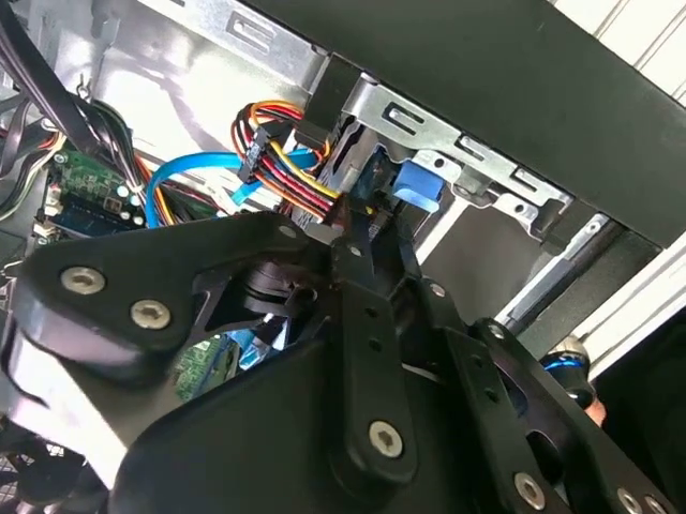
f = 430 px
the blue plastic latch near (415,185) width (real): 1.6 cm
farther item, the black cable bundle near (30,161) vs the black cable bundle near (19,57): the black cable bundle near (30,161)
